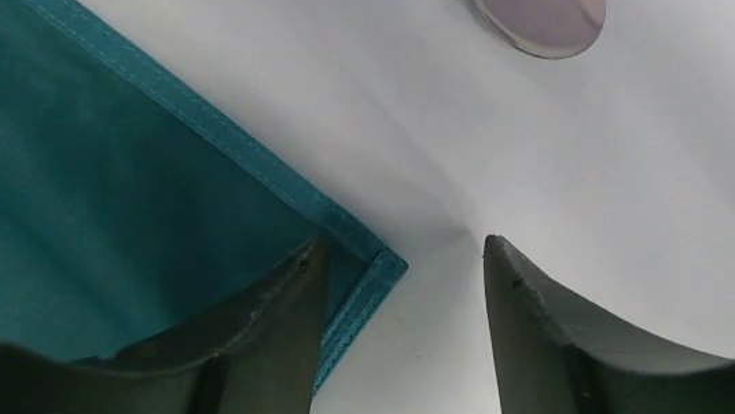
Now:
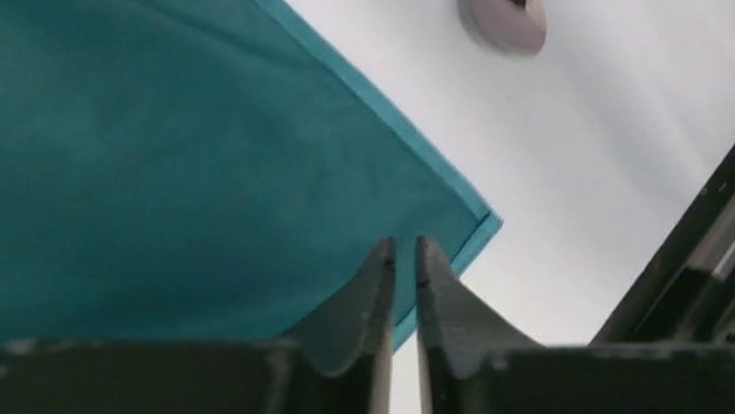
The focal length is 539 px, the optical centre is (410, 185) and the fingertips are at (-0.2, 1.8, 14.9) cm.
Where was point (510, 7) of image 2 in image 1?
out of view
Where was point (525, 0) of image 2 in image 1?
out of view
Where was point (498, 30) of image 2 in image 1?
[514, 20]
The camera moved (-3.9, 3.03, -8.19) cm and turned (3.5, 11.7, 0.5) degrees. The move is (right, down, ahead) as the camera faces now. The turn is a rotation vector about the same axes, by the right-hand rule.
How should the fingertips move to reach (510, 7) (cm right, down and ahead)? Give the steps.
Match in image 1: out of view, so can't triangulate
Depth: about 22.2 cm
Right of the camera = (x - centre x) * depth / focal length = (510 - 410) * 22.2 / 539 = 4.1 cm
Down from the camera = (y - centre y) * depth / focal length = (7 - 185) * 22.2 / 539 = -7.3 cm
From the fingertips = (right, down, depth) - fingertips = (4.1, -7.3, 22.2) - (-0.2, 1.8, 14.9) = (4.3, -9.1, 7.3) cm
Would the fingertips close on that exact spot? no
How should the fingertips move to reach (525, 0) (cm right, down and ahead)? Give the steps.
Match in image 1: out of view, so can't triangulate
Depth: about 22.5 cm
Right of the camera = (x - centre x) * depth / focal length = (525 - 410) * 22.5 / 539 = 4.8 cm
Down from the camera = (y - centre y) * depth / focal length = (0 - 185) * 22.5 / 539 = -7.7 cm
From the fingertips = (right, down, depth) - fingertips = (4.8, -7.7, 22.5) - (-0.2, 1.8, 14.9) = (5.0, -9.5, 7.6) cm
Would the fingertips close on that exact spot? no
